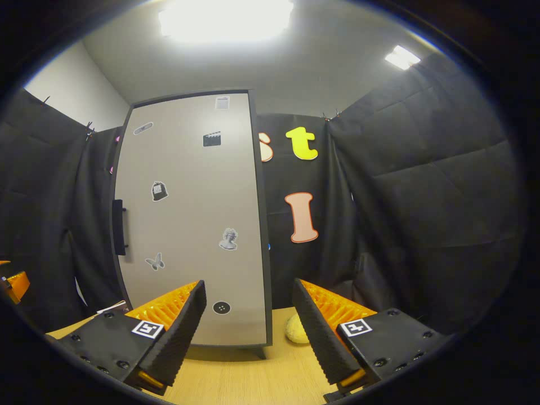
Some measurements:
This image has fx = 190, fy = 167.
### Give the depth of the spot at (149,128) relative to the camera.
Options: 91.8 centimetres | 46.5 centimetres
46.5 centimetres

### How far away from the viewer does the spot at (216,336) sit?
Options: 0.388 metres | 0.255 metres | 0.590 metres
0.388 metres

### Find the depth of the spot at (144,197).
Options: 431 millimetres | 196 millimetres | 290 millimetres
431 millimetres

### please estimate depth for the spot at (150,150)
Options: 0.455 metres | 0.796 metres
0.455 metres

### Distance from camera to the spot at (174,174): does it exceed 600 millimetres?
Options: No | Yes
No

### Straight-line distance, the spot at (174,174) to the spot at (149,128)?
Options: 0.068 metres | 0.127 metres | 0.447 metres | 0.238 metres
0.238 metres

